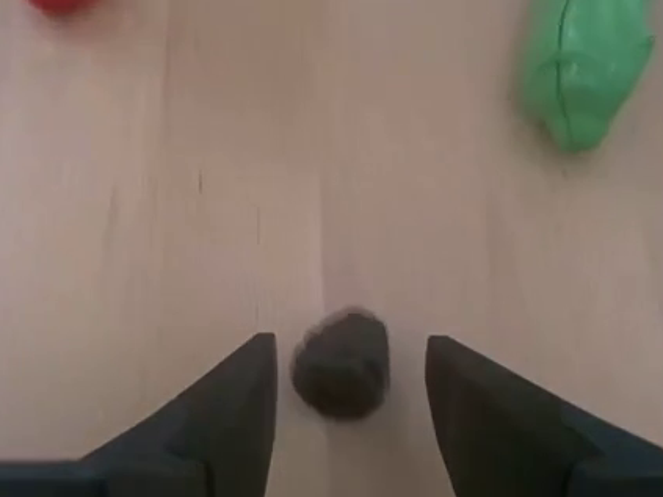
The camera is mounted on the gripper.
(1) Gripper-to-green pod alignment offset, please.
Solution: Right: 6.4cm, up: 6.8cm.
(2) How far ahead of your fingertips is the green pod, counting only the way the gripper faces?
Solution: 5.2cm.
